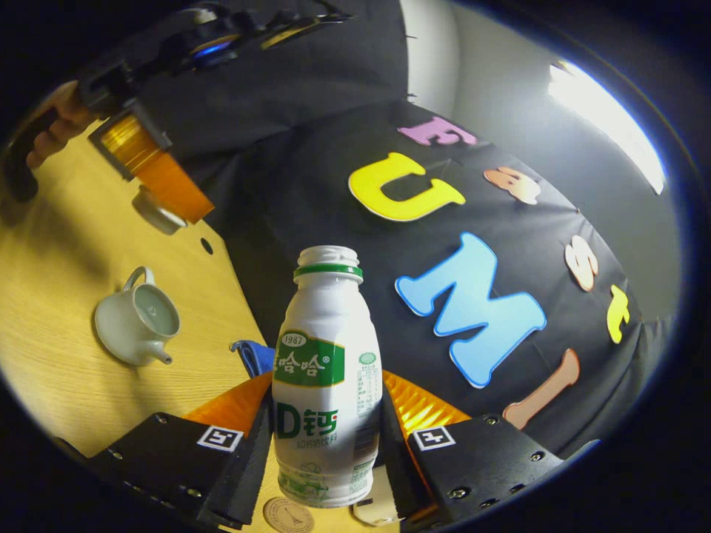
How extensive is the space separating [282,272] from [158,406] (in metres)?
0.49

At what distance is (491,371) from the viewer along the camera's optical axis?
0.40 meters

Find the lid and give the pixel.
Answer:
(155, 211)

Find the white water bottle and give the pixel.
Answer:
[328, 355]

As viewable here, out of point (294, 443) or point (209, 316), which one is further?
point (209, 316)

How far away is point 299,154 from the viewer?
68.4 cm

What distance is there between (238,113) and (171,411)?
103.7cm

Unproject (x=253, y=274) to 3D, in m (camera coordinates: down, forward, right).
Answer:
(0.024, 0.609, -0.282)

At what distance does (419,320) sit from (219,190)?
0.71 meters

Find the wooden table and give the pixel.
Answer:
(35, 296)

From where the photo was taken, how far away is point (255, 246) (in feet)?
2.05

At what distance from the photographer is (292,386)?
9.0cm

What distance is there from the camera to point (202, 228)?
60.7 cm

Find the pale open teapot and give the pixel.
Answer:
(135, 322)

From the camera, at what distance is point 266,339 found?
0.54 metres

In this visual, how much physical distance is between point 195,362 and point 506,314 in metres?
0.63

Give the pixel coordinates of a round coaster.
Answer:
[287, 516]

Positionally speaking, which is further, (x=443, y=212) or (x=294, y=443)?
(x=443, y=212)

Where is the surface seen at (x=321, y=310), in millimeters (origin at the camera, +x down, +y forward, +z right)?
(23, 104, -15)

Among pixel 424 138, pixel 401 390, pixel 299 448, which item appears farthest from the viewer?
pixel 424 138

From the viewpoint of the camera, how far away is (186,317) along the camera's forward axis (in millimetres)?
331

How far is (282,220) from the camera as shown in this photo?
2.104 feet
